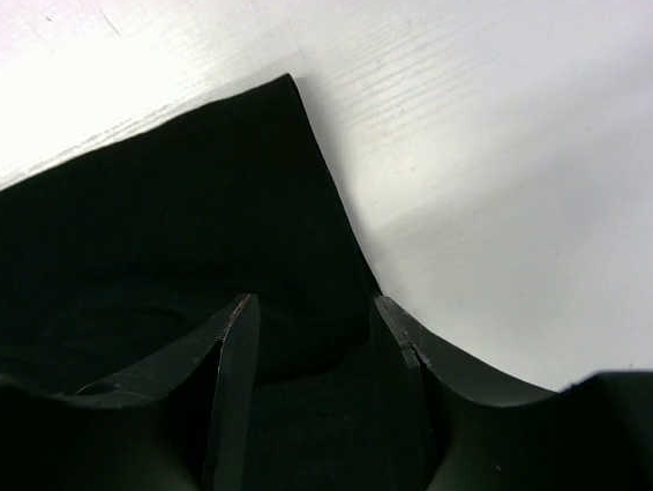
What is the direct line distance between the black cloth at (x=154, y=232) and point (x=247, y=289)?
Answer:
5.4cm
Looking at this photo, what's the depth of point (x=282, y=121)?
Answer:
21.0cm
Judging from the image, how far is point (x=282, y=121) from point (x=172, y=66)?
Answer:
5.6cm
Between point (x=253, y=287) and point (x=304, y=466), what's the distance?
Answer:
10.5cm
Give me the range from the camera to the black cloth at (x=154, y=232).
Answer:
22.2cm
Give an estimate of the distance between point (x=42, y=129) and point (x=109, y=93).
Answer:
3.8cm
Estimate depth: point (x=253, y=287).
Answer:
23.0cm
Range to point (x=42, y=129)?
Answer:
20.9cm
